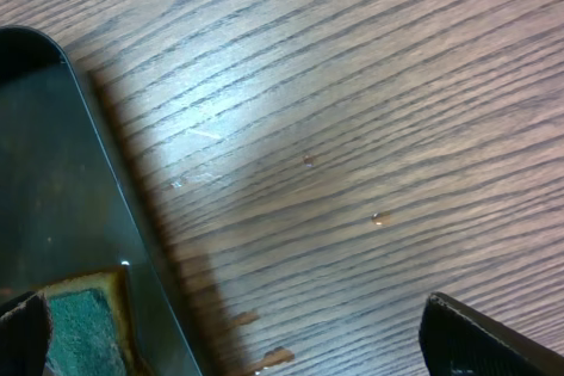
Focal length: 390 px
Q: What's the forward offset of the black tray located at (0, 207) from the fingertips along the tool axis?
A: 10.6 centimeters
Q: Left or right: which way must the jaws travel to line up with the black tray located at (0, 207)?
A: left
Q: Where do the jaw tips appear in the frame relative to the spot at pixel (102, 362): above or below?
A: above
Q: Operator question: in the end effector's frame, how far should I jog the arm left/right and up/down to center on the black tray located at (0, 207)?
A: left by 12.5 centimeters, down by 3.2 centimeters
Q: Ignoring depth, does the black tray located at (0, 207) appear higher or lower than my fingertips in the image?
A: higher
